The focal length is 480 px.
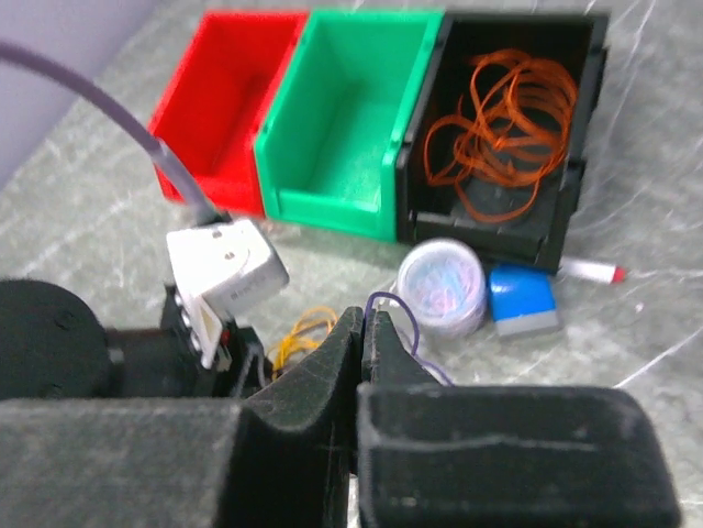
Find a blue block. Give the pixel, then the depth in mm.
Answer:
(520, 300), 326 mm

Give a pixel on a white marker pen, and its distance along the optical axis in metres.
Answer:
(588,270), 0.329 metres

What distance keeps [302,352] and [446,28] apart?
278mm

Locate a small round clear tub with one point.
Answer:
(444,286)

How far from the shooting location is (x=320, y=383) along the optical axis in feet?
0.282

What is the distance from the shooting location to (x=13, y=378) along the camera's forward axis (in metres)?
0.176

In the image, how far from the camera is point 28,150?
625mm

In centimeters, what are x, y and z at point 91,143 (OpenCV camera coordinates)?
(-30.8, -14.3, 58.7)

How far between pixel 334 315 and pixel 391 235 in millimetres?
84

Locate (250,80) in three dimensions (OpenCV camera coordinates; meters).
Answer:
(-0.107, -0.196, 0.517)

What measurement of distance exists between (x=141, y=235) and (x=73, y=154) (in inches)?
6.99

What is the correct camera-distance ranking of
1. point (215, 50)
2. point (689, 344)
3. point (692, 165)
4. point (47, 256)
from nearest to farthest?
1. point (689, 344)
2. point (692, 165)
3. point (215, 50)
4. point (47, 256)

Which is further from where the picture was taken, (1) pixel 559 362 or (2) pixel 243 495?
(1) pixel 559 362

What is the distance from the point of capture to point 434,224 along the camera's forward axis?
34.4cm

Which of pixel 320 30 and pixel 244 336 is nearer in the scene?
pixel 244 336

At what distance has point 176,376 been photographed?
0.796 ft

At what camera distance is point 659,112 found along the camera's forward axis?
0.357 meters

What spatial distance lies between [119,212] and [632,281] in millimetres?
497

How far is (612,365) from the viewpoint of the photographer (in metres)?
0.310

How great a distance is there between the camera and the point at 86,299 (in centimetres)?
50.2
